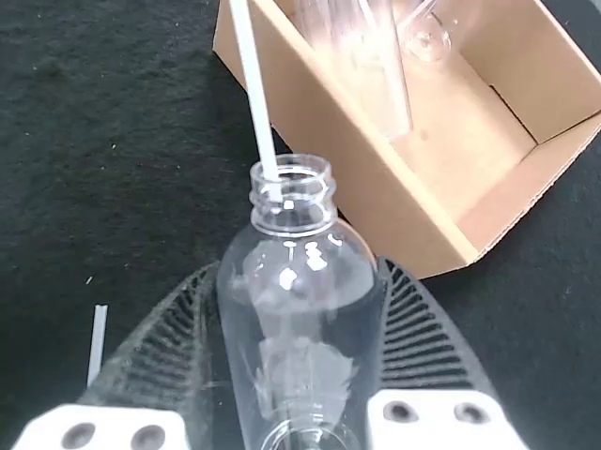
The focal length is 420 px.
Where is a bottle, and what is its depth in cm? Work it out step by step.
Position in the image: (299, 286)
Endpoints: (218, 302), (381, 302)
Size in pixels = 381 - 218 = 163 px
True size ≈ 4.4 cm
Depth = focal length · true size / size in pixels = 420 · 4.4 / 163 = 11.3 cm
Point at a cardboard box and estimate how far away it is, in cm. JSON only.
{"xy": [505, 114], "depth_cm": 26.6}
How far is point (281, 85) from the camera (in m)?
0.19
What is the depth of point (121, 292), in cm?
17.0
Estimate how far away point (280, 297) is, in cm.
10.4
